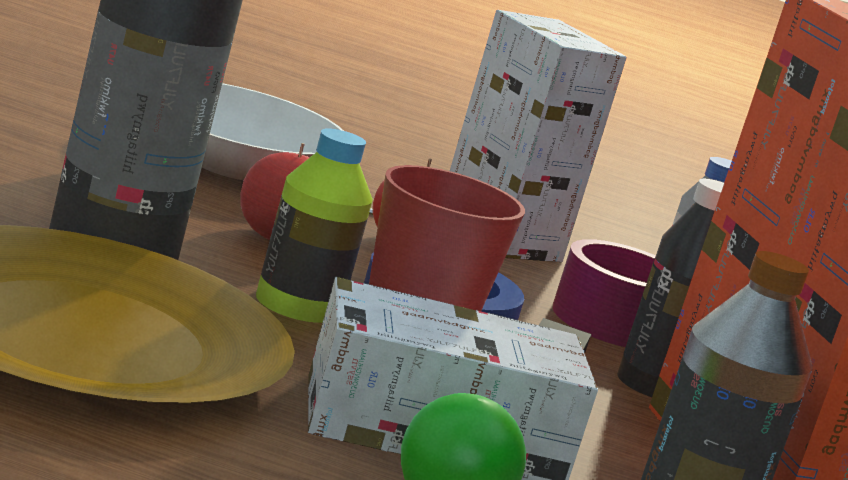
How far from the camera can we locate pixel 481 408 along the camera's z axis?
0.978 meters

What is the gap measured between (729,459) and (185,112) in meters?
0.415

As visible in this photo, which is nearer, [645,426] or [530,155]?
[645,426]

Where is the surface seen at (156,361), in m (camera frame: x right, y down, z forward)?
(-0.154, 0.070, 1.079)

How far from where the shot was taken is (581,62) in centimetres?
142.7

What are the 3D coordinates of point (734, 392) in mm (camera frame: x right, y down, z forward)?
(166, 81, 1001)

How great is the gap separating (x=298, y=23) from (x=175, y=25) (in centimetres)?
93.0

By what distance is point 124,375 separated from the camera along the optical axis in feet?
3.439

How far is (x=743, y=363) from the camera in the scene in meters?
0.997

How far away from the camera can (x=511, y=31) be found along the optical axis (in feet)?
4.818

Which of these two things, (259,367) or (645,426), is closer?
(259,367)

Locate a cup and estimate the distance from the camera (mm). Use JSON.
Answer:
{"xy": [442, 237], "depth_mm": 1141}

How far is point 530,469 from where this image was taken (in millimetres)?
1066

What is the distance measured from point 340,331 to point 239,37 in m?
0.959

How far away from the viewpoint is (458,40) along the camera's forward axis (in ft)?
7.378

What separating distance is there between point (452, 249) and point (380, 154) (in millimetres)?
524

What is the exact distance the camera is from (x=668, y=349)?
122.5 centimetres

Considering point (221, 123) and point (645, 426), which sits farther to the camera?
point (221, 123)
